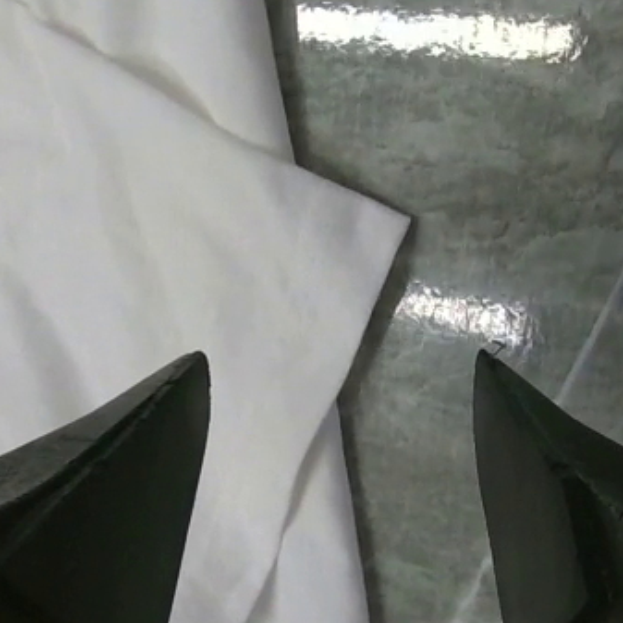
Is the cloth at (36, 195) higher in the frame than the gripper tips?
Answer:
Yes.
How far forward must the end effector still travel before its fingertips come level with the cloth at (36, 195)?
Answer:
That'd be 9.4 cm.
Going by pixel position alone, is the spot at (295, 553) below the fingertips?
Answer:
Yes.
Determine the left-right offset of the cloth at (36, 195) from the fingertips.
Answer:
Looks like 10.4 cm to the left.
